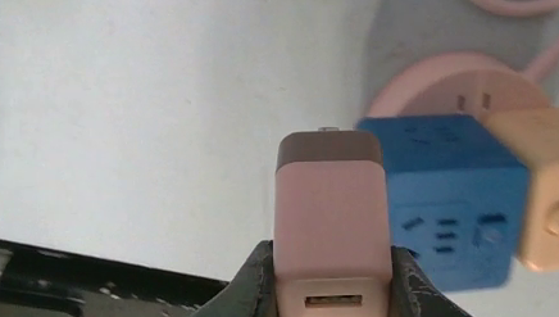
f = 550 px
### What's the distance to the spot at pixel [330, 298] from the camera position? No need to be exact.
~118 mm.

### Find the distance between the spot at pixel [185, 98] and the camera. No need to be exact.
~271 mm.

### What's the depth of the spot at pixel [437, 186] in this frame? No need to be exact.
~203 mm.

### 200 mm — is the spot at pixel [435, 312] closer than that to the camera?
Yes.

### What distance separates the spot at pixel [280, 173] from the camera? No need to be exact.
~132 mm.

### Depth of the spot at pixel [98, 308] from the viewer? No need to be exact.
~310 mm.

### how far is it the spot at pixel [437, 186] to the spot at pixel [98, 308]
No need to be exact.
~204 mm.

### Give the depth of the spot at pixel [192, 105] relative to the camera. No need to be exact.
~273 mm.

